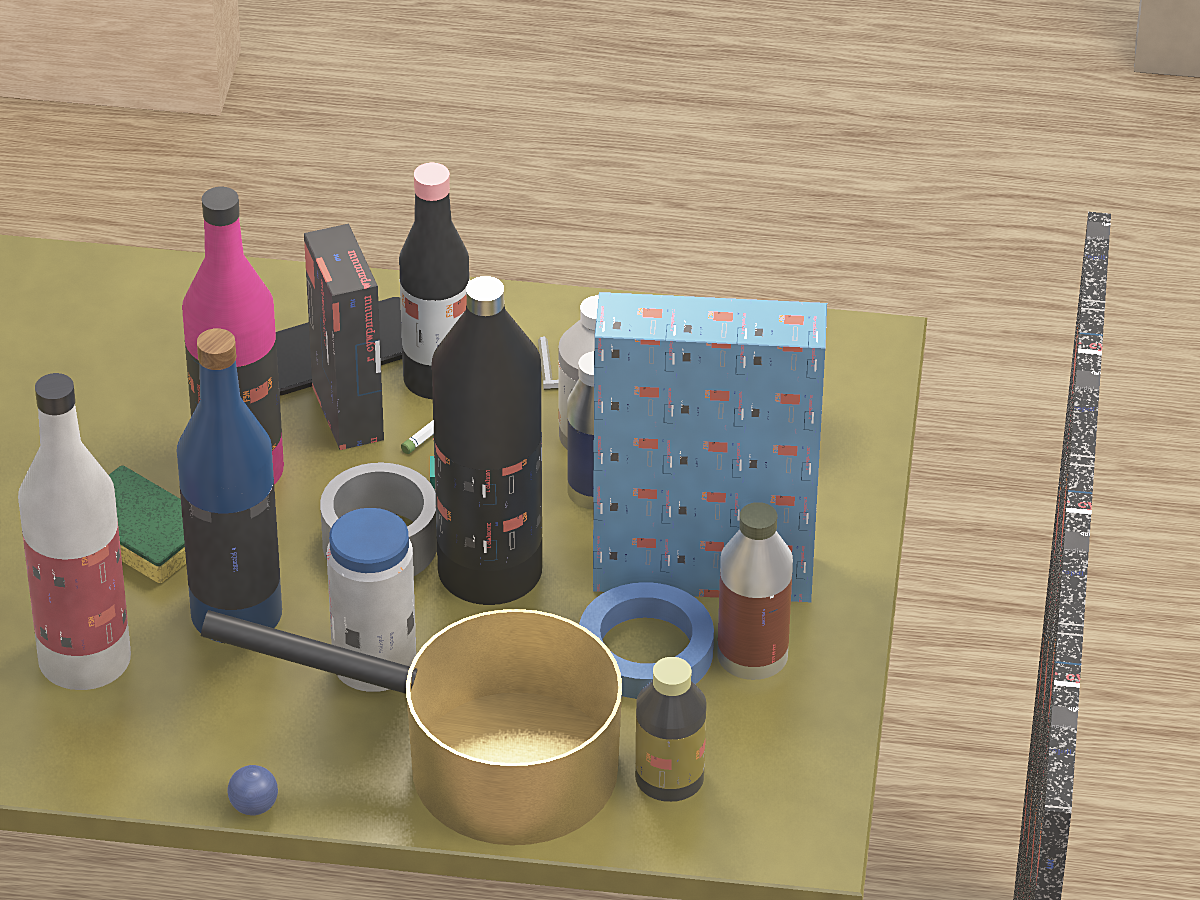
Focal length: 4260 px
A grasp on the ball at column 252, row 790 requires a jaw opening of about 0.04 meters.
Width-wise, the bottle at column 755, row 597 comes in at 0.06 meters.
The distance from the camera to the roll of tape at column 655, row 607 is 3.53 meters.
The box at column 344, row 336 appears at a camera distance of 3.60 meters.
